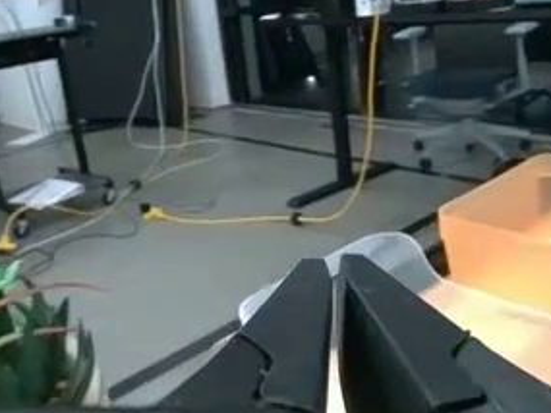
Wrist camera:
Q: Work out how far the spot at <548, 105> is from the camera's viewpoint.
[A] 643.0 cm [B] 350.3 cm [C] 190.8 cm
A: [B] 350.3 cm
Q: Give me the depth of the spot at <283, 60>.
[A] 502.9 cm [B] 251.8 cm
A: [A] 502.9 cm
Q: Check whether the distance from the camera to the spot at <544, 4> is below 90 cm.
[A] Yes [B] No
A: [B] No
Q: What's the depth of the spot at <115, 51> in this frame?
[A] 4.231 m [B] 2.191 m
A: [A] 4.231 m
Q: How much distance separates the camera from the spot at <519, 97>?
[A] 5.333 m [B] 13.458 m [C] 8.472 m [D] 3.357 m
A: [D] 3.357 m
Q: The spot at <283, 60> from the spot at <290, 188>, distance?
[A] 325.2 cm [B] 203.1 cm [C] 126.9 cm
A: [B] 203.1 cm
